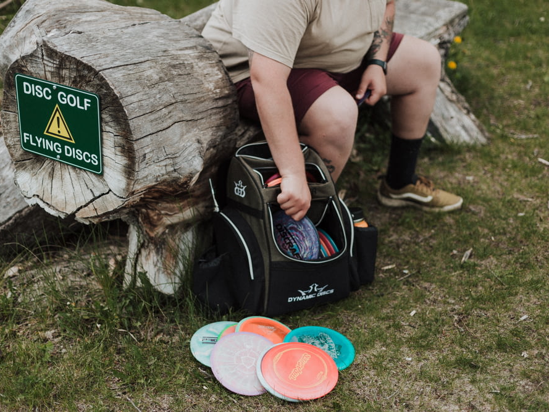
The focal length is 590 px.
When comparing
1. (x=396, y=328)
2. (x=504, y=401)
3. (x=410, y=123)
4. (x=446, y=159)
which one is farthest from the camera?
(x=446, y=159)

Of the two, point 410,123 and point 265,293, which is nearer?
point 265,293

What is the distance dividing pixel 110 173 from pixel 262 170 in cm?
62

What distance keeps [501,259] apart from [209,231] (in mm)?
1399

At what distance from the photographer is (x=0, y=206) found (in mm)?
2711

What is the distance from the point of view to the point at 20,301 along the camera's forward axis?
255cm

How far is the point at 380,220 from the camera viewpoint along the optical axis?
3.21 meters

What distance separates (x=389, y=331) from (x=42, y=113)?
1.62 m

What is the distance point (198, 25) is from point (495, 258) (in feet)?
6.39

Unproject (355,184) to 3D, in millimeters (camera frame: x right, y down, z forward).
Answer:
(482, -125, 3484)

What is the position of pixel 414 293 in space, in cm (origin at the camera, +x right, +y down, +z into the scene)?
(63, 39, 263)

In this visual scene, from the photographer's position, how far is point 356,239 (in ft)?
8.45

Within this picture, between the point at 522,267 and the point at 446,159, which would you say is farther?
the point at 446,159

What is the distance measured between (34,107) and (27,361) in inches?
38.0

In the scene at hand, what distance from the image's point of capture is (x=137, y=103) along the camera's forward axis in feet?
6.90

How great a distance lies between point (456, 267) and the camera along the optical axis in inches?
110

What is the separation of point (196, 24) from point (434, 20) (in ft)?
6.00

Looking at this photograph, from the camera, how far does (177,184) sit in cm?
230

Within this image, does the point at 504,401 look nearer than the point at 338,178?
Yes

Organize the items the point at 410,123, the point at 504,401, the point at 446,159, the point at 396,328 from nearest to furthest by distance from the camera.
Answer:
the point at 504,401 → the point at 396,328 → the point at 410,123 → the point at 446,159

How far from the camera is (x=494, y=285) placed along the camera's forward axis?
263 centimetres

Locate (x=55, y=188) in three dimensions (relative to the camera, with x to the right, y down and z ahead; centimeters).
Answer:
(-87, -7, 233)

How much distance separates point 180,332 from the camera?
94.5 inches
